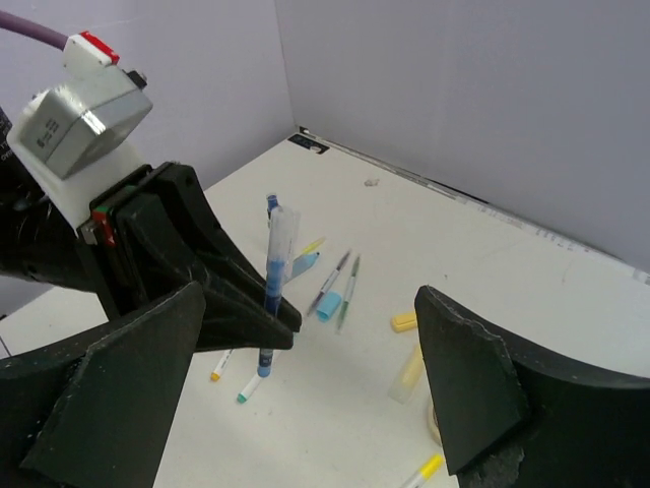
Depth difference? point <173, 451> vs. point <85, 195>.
~11.4 inches.

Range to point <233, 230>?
~29.2 inches.

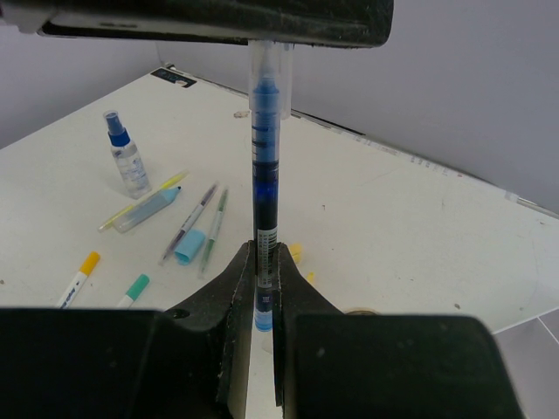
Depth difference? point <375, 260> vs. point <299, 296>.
~13.3 inches.

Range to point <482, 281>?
~16.1 inches.

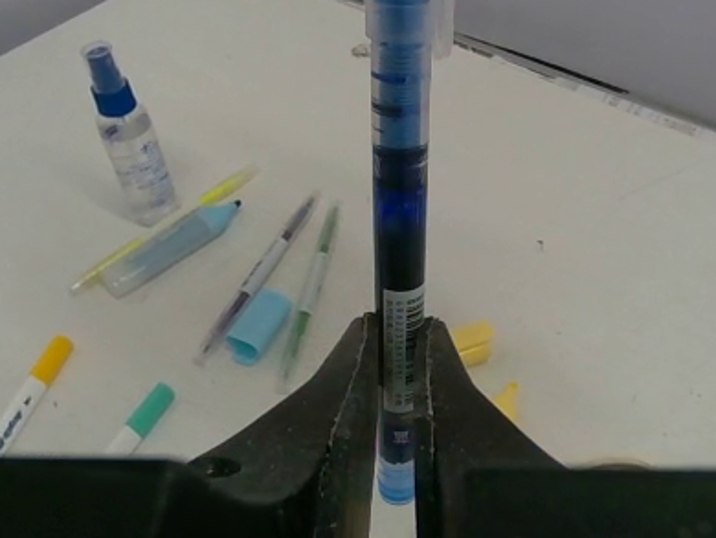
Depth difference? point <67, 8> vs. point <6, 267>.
~9.7 inches.

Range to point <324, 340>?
~17.2 inches.

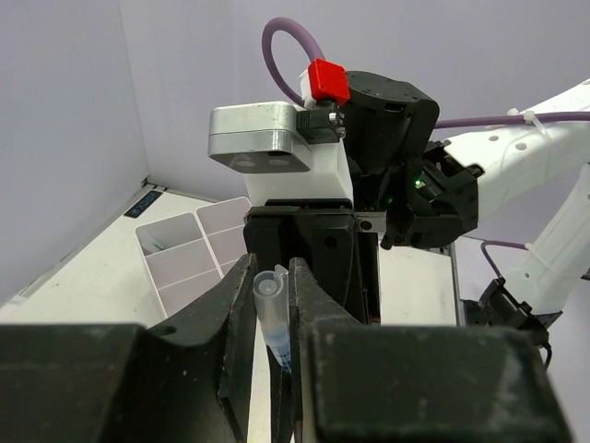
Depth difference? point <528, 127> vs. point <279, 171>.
~4.4 inches.

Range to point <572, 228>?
~16.0 inches.

